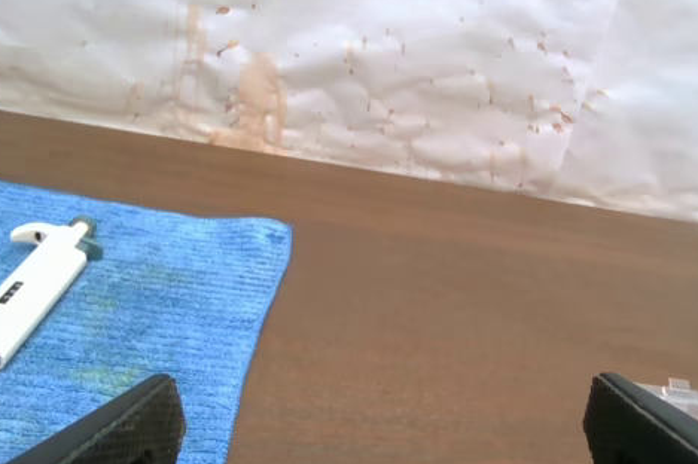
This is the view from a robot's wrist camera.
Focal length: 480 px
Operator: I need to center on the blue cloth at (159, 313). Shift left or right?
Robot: Left.
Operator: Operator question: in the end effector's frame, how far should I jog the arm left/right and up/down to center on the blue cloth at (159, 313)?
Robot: Left by 162 mm, down by 131 mm.
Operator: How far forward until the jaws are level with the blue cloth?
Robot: Around 194 mm.
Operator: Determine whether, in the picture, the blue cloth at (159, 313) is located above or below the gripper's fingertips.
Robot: Above.
